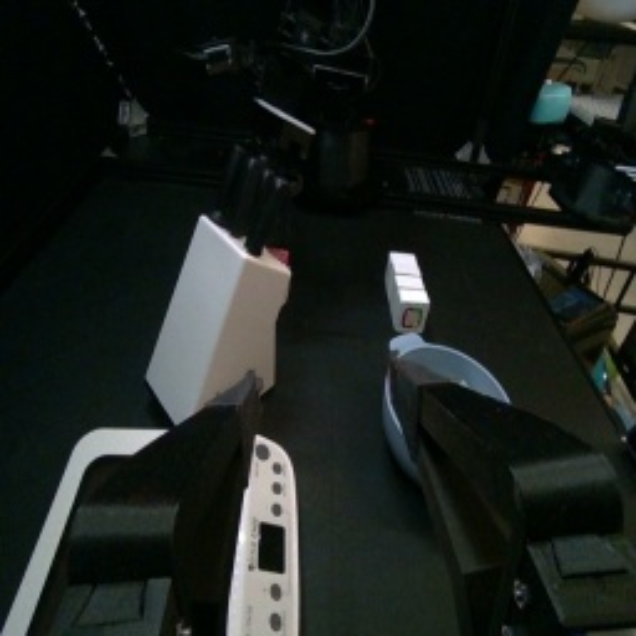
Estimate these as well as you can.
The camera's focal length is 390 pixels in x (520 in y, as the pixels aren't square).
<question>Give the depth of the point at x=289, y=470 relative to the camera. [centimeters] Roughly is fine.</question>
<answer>The camera is 33 cm from the point at x=289, y=470.</answer>
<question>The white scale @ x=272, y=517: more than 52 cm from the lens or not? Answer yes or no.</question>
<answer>No</answer>
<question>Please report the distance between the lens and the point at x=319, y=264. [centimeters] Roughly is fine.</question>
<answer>Somewhere near 57 cm.</answer>
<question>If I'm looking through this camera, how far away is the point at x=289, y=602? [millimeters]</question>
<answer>Around 265 mm.</answer>
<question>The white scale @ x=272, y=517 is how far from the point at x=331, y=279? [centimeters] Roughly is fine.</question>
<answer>Roughly 30 cm in a straight line.</answer>
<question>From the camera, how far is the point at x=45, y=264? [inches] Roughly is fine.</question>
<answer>Its depth is about 20 in.</answer>
